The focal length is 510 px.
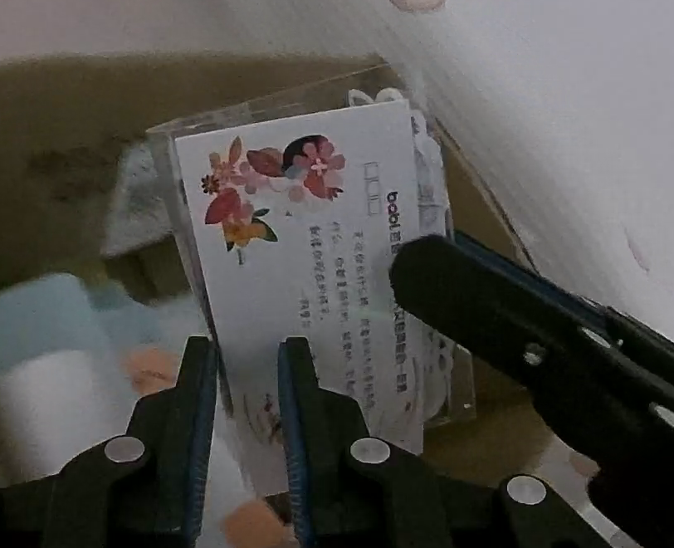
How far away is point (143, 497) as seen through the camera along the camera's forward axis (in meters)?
0.073

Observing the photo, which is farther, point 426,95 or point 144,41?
point 144,41

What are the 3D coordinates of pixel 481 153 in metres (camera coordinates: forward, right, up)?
(0.343, 0.103, 0.082)

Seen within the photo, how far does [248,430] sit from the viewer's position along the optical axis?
140 millimetres

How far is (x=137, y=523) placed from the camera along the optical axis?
6.9 centimetres

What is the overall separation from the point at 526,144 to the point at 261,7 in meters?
0.239

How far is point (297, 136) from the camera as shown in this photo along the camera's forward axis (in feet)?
0.411

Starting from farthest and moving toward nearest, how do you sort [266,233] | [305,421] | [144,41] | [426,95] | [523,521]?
[144,41] → [426,95] → [266,233] → [305,421] → [523,521]

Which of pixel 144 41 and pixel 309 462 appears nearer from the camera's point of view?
pixel 309 462

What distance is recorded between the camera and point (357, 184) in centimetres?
13.3

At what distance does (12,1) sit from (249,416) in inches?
15.12

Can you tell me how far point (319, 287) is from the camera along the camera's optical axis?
5.36 inches

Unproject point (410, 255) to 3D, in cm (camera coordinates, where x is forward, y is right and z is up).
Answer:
(13.9, 2.0, 0.5)

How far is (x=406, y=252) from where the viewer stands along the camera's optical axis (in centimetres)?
13.9

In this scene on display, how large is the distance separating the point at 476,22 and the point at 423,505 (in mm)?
424

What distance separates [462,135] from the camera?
345 mm

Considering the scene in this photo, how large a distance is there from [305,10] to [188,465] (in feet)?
1.219

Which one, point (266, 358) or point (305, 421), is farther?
point (266, 358)

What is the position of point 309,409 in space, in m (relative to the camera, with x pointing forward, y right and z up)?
(0.101, -0.005, -0.027)

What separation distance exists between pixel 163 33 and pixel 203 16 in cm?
5.1

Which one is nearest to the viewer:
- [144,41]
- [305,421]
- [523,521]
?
[523,521]

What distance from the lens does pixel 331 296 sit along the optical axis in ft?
0.451
